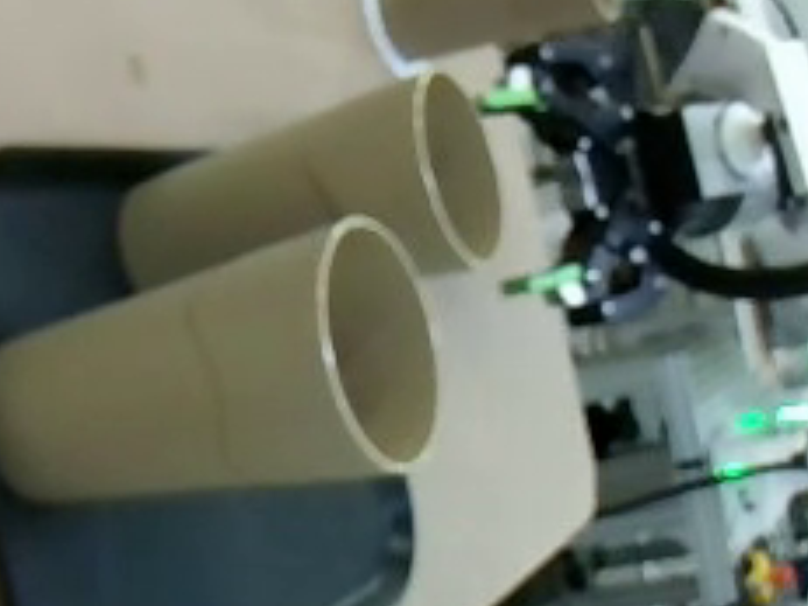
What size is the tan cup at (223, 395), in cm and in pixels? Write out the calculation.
Actual span ~ 16.8 cm
Opposite edges: (0, 470), (428, 328)
Span in pixels = sqrt((428 - 0)**2 + (470 - 328)**2) = 451 px
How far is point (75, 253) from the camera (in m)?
0.539
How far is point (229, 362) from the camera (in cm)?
40.2
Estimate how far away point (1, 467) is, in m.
0.468
